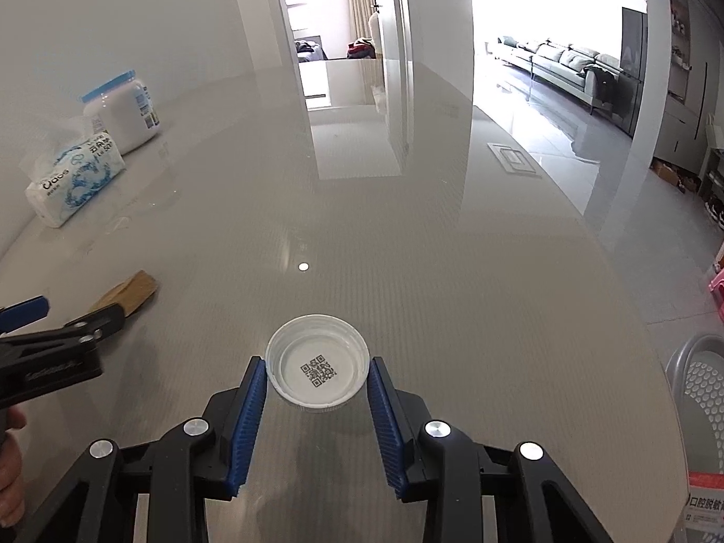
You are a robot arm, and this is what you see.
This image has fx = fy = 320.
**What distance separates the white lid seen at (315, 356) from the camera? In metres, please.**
The white lid seen at (315, 356) sits 0.12 metres from the camera.

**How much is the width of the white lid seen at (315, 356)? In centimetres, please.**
The physical width of the white lid seen at (315, 356) comes out to 4 centimetres.

